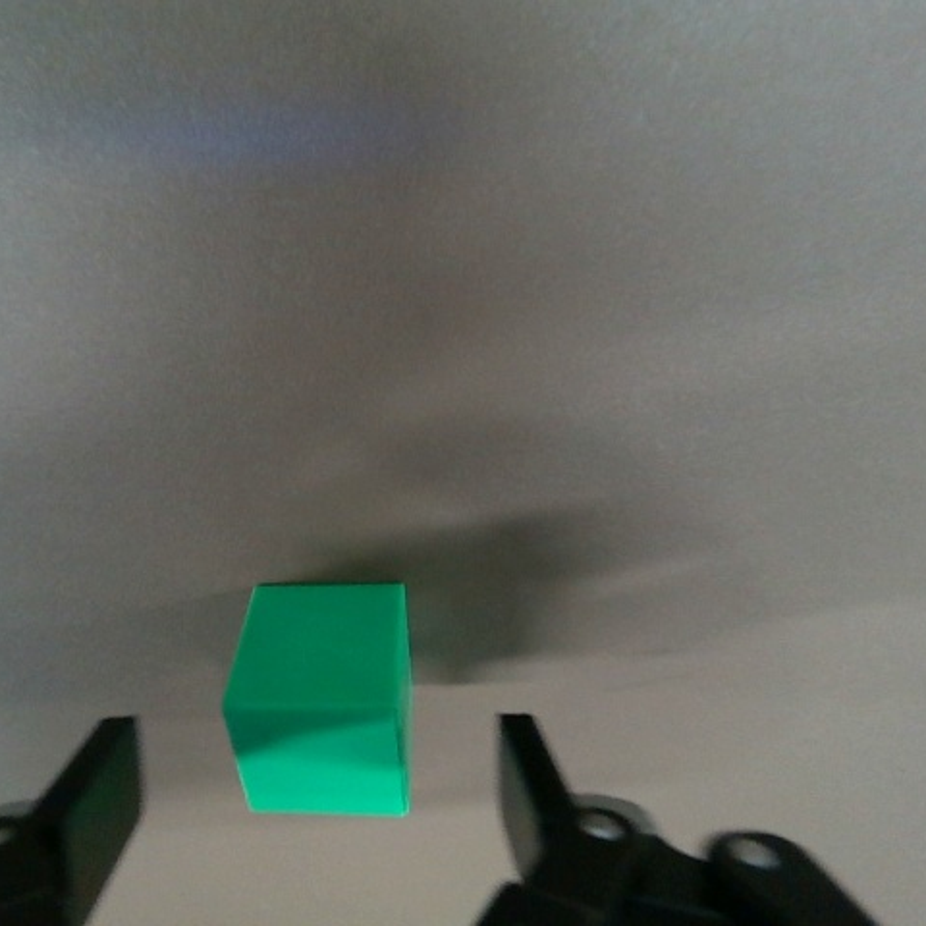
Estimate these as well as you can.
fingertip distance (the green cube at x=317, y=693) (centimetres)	2.0
